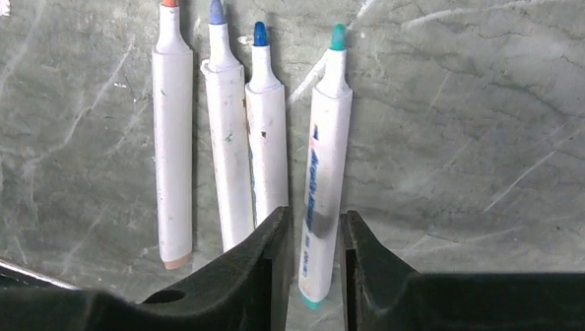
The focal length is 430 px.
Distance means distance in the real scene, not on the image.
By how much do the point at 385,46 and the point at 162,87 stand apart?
0.07 m

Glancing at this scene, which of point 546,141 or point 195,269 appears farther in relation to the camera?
point 195,269

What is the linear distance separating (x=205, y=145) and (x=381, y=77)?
0.07 meters

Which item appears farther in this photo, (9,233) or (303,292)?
(9,233)

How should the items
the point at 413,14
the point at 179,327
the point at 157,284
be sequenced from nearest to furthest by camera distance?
the point at 179,327 → the point at 413,14 → the point at 157,284

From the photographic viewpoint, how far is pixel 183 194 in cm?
16.8

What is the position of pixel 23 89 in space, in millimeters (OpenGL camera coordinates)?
(-99, 28, -168)

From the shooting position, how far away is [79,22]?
0.486ft

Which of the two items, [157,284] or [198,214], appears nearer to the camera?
[198,214]

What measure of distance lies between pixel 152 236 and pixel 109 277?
0.04 m

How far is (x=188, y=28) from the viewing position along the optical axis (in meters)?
0.14

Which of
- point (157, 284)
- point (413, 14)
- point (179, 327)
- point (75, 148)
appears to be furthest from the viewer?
point (157, 284)

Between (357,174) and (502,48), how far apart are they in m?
0.06

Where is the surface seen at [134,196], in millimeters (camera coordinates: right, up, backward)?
(-64, -13, -182)

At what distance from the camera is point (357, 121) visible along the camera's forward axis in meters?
0.14

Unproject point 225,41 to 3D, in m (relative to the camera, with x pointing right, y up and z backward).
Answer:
(-0.020, 0.038, -0.133)

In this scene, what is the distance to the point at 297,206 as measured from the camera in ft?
0.54

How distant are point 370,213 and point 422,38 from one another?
0.07 m

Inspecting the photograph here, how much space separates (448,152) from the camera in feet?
0.46

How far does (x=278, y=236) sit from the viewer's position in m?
0.13

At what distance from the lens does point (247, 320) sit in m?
0.08

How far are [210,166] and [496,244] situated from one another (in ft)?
0.36

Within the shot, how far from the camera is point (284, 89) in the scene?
0.458 feet
